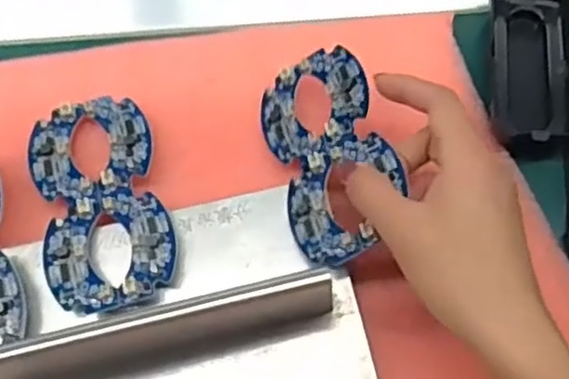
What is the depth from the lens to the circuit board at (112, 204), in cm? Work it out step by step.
Opposite edges: (74, 103), (120, 310)
Real size across the line of sight ≈ 11.4 cm
Size in pixels = sqrt((120 - 74)^2 + (310 - 103)^2) = 212 px
Focal length ≈ 680 px
Distance = focal length * real size / size in pixels = 680 * 11.4 / 212 = 36.6 cm
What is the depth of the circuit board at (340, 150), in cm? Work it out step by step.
Opposite edges: (292, 66), (370, 248)
Real size across the line of sight ≈ 10.6 cm
Size in pixels = sqrt((370 - 292)^2 + (248 - 66)^2) = 198 px
Distance = focal length * real size / size in pixels = 680 * 10.6 / 198 = 36.4 cm
